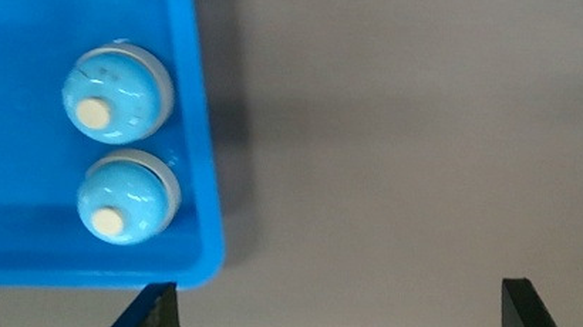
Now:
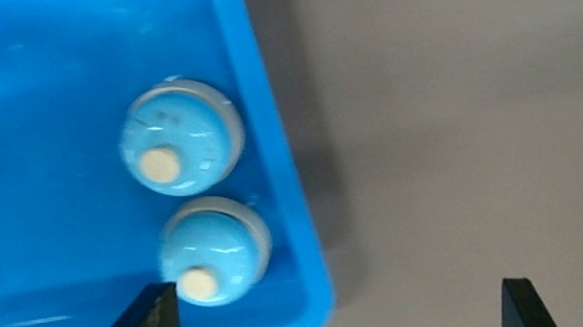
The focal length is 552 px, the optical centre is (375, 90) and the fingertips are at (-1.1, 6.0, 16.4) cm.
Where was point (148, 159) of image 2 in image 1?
[84, 107]
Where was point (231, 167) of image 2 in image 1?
[156, 127]
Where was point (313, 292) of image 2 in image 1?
[207, 249]
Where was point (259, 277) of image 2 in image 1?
[163, 227]
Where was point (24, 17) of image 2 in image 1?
out of view
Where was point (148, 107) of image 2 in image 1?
[93, 61]
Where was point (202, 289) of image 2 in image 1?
[110, 227]
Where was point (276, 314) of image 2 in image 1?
[171, 262]
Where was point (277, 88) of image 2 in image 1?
[210, 67]
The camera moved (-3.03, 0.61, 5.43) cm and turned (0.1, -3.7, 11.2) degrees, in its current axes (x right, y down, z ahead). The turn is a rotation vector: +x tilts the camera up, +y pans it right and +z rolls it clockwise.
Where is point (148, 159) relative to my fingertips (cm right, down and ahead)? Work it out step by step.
Same point in image 1: (84, 107)
Lens distortion: small, but there's too little parallax to triangulate reliably
Estimated depth: about 28.2 cm
Right of the camera = (x - centre x) * depth / focal length = (148 - 375) * 28.2 / 552 = -11.6 cm
Down from the camera = (y - centre y) * depth / focal length = (159 - 90) * 28.2 / 552 = 3.5 cm
Offset = (right, down, depth) - fingertips = (-11.6, 3.5, 28.2) - (-1.1, 6.0, 16.4) = (-10.5, -2.5, 11.8) cm
Would the fingertips close on that exact spot? no
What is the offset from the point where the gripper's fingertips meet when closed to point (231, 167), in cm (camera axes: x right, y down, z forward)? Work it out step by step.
Same point in image 1: (156, 127)
Lens distortion: small
Without the rotation = (156, 127) rotated by (-0.1, 3.7, -11.2) degrees = (207, 165)
Parallax in x = 207 - 231 = -24 px
Pixels from centre = 207 - 375 = -168 px
Depth = (focal length * move right - pixels from centre * move ahead) / parallax = (552 * (-3.03) - (-168) * 5.43) / (-24) = (-1672.56 - (-912.24)) / (-24) = -760.32 / (-24) = 31.7 cm
Right of the camera = (x - centre x) * depth / focal length = (231 - 375) * 31.7 / 552 = -8.3 cm
Down from the camera = (y - centre y) * depth / focal length = (167 - 90) * 31.7 / 552 = 4.4 cm
Offset = (right, down, depth) - fingertips = (-8.3, 4.4, 31.7) - (-1.1, 6.0, 16.4) = (-7.2, -1.6, 15.3) cm
Would the fingertips close on that exact spot? no
